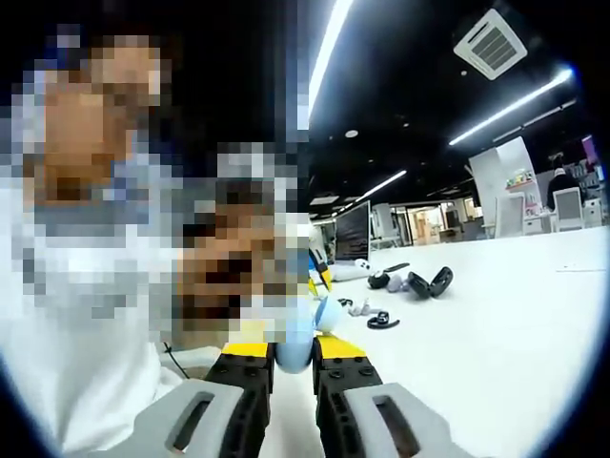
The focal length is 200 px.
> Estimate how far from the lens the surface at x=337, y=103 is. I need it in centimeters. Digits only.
215.5
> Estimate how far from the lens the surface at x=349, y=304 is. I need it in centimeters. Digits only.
38.4
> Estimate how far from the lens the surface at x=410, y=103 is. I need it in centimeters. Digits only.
201.8
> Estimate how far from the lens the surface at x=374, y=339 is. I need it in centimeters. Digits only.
21.8
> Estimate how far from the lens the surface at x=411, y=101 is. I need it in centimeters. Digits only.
197.2
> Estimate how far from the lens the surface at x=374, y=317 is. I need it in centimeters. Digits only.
27.7
